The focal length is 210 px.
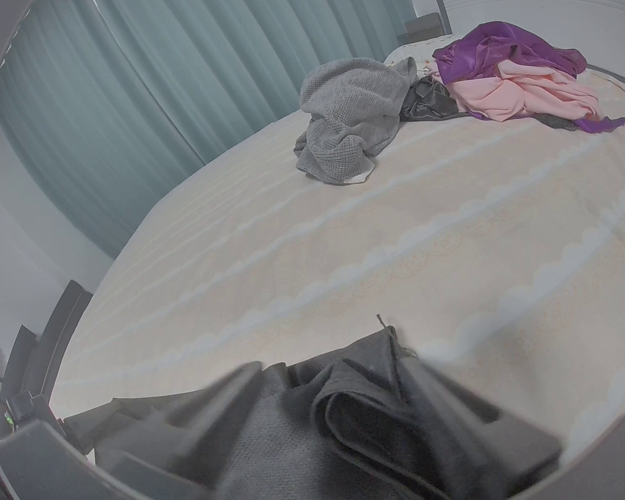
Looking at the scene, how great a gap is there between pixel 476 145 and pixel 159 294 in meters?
0.46

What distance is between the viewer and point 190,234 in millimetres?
381

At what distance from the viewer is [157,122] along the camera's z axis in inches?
43.85

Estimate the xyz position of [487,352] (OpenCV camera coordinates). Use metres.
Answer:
(0.086, 0.050, 0.078)

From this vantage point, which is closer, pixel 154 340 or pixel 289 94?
pixel 154 340

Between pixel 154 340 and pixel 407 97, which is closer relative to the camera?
pixel 154 340

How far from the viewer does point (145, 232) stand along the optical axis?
0.70 m

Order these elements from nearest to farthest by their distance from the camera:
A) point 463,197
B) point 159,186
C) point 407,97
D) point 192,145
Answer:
1. point 463,197
2. point 407,97
3. point 192,145
4. point 159,186

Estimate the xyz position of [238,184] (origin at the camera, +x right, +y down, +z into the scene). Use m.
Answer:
(-0.160, -0.140, 0.437)

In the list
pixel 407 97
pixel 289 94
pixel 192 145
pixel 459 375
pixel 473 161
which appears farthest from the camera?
pixel 192 145

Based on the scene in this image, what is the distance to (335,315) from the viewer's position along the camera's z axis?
0.437 feet

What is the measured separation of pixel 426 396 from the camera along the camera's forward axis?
0.204 feet

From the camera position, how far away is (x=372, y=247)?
15.6cm

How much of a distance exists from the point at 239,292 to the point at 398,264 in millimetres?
142

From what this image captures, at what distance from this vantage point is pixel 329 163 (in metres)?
0.22

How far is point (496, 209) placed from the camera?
0.12 m

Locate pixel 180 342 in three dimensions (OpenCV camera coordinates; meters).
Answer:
(-0.136, 0.093, 0.187)

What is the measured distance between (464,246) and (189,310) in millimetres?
266

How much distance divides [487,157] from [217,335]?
0.31 meters

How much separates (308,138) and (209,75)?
4.408 feet

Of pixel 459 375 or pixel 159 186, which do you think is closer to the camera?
pixel 459 375

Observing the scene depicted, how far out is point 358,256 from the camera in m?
0.16

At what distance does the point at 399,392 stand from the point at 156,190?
193.3 centimetres
